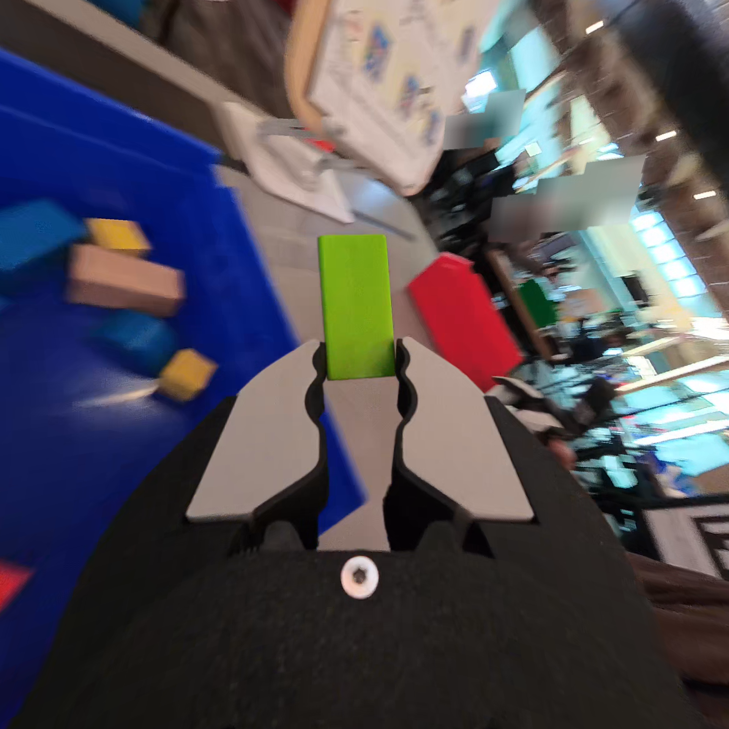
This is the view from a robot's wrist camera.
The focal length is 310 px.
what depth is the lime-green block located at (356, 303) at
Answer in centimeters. I'd estimate 12.6 cm.
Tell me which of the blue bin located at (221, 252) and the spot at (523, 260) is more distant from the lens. It's the spot at (523, 260).
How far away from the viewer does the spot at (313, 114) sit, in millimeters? About 350 mm.
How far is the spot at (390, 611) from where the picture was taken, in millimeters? The depth is 45 mm.
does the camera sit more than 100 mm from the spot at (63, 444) yes
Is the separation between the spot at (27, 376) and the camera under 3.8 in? no
